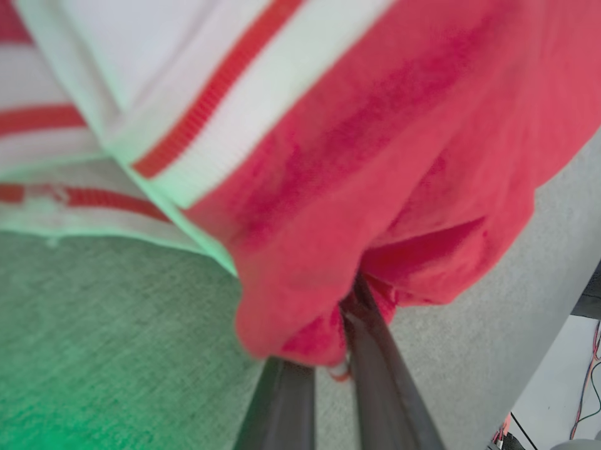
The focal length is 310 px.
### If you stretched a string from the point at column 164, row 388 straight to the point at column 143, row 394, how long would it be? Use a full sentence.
The distance from the point at column 164, row 388 to the point at column 143, row 394 is 0.4cm.

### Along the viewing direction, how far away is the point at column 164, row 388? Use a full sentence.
The point at column 164, row 388 is at a depth of 7.8cm.

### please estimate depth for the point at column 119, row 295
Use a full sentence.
The camera depth at the point at column 119, row 295 is 7.1cm.

